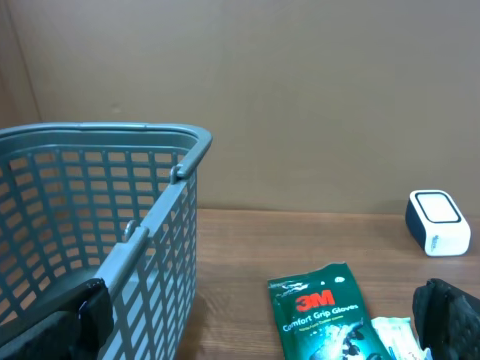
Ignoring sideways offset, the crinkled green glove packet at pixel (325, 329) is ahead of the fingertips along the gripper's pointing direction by 23.5 centimeters.
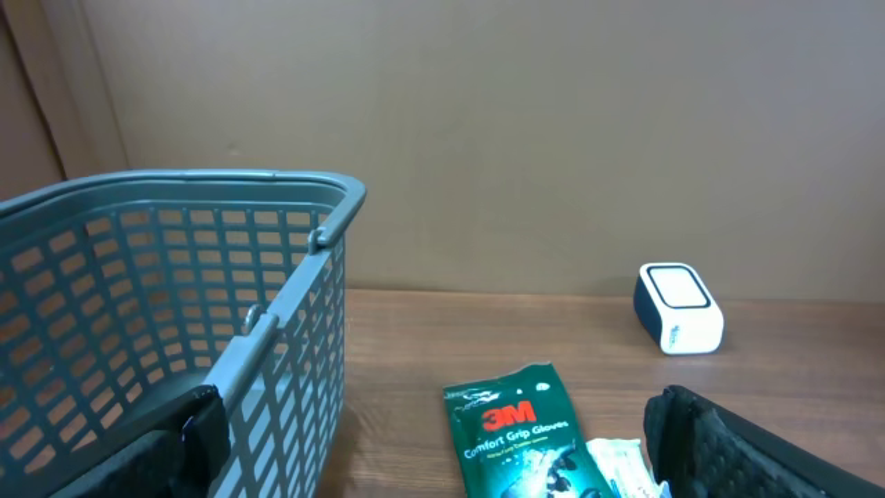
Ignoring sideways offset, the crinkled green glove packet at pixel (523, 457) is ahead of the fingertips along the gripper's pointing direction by 23.4 centimeters.
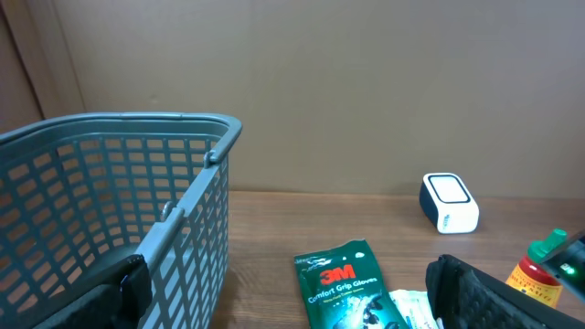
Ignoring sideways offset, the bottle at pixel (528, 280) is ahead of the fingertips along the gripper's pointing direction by 18.0 centimeters.
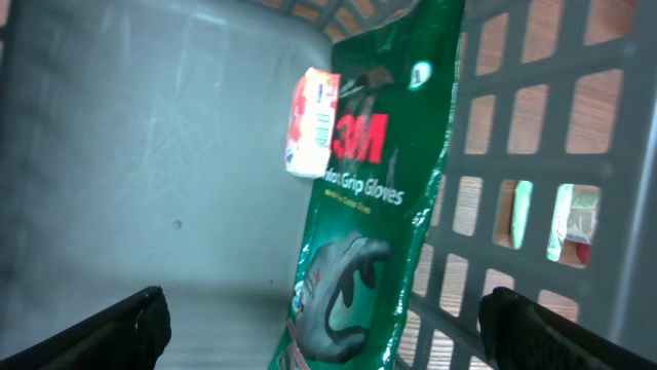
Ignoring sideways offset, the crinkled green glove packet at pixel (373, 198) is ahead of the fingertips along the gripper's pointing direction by 9.7 centimeters.
